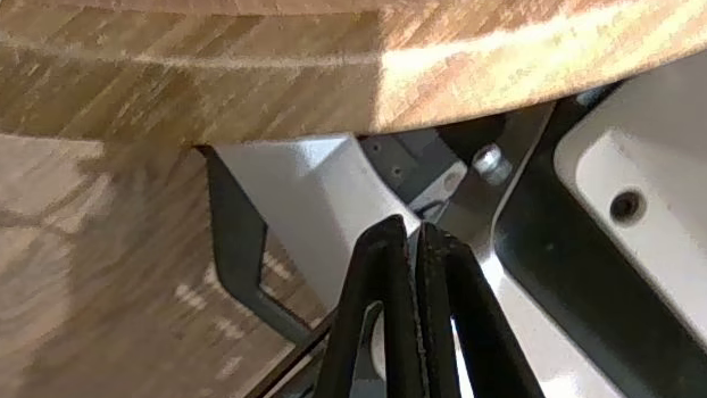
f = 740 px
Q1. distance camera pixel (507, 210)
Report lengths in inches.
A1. approx. 9.4 inches

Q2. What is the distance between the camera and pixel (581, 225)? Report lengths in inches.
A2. approx. 9.8 inches

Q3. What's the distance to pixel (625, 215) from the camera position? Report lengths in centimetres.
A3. approx. 24.2 centimetres

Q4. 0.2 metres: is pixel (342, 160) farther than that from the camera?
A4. yes

